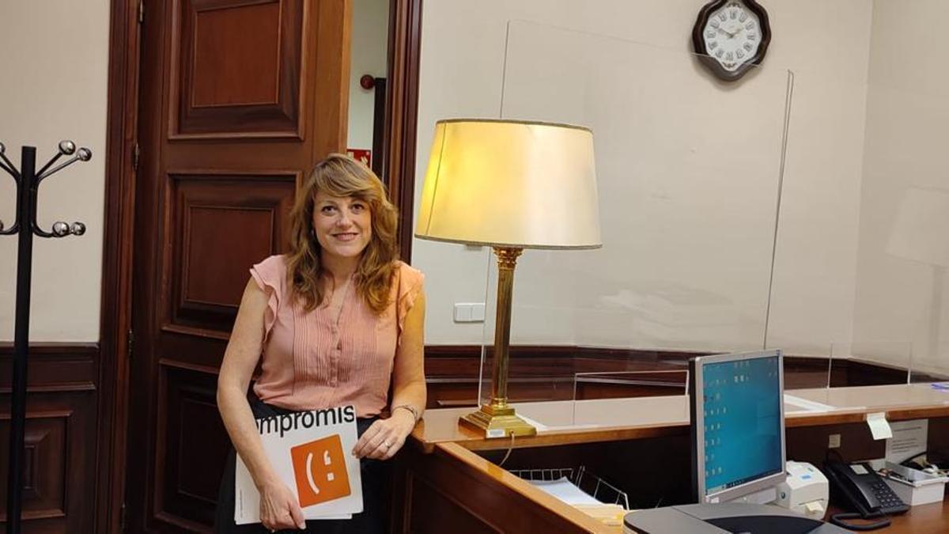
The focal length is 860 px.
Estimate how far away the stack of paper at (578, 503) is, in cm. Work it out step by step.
Edges: (530, 480), (624, 533)
Physical size parallel to the image plane ≈ 21.7 cm
Size in the image = √((624 - 530)² + (533 - 480)²) = 108 px
Depth = focal length × physical size / size in the image = 860 × 21.7 / 108 = 172.8 cm
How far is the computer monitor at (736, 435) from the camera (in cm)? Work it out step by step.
Edges: (731, 354), (739, 499)
Physical size parallel to the image plane ≈ 30.1 cm
Size in the image = √((739 - 731)² + (499 - 354)²) = 145 px
Depth = focal length × physical size / size in the image = 860 × 30.1 / 145 = 178.5 cm
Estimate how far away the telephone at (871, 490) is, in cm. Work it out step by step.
Edges: (832, 503), (906, 503)
Physical size parallel to the image plane ≈ 18.1 cm
Size in the image = 906 - 832 = 74 px
Depth = focal length × physical size / size in the image = 860 × 18.1 / 74 = 210.4 cm
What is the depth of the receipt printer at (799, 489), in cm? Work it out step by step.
Edges: (810, 463), (797, 512)
Physical size parallel to the image plane ≈ 11.6 cm
Size in the image = √((810 - 797)² + (512 - 463)²) = 51 px
Depth = focal length × physical size / size in the image = 860 × 11.6 / 51 = 195.6 cm
